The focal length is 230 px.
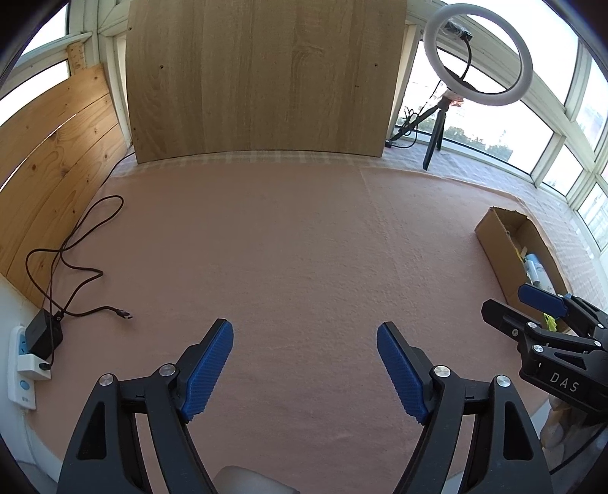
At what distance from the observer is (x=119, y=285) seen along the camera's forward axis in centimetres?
23.5

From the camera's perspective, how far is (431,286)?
28.3 centimetres

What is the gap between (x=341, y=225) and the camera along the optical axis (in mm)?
328

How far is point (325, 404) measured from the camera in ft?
0.631

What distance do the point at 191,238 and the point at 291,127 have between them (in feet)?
0.948

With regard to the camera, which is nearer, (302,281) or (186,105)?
(302,281)

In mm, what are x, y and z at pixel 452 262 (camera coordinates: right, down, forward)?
(229, 5, 312)

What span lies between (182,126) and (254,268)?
1.135ft

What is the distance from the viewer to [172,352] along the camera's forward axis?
7.99 inches

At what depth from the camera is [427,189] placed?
419 mm

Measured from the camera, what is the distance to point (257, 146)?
428mm

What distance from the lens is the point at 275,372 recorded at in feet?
0.681

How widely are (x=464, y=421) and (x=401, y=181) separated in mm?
424

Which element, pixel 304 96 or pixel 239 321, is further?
pixel 304 96

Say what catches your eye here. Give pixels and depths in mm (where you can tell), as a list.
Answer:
- black cable (75, 240)
- box (494, 243): 306 mm
- power strip (22, 385)

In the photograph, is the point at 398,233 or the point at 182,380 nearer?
the point at 182,380

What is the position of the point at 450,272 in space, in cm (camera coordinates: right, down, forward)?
(21.6, 2.0, 30.0)

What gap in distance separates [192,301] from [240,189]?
201 millimetres
